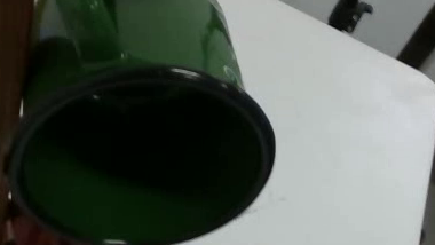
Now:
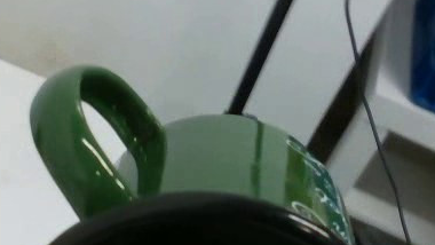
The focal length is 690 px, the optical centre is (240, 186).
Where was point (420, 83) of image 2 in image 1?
out of view
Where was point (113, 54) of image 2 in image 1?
out of view
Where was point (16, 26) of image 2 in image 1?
out of view
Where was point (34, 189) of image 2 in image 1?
hidden
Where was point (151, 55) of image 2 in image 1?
out of view
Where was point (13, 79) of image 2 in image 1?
out of view
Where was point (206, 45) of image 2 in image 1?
out of view
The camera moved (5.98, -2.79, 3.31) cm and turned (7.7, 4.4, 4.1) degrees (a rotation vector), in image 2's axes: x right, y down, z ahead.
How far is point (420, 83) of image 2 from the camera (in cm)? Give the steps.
Same point in image 1: out of view, so can't triangulate
Estimated depth ~ 104.6 cm
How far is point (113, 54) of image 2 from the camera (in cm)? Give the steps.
Same point in image 1: out of view, so can't triangulate
Estimated depth ~ 105.0 cm
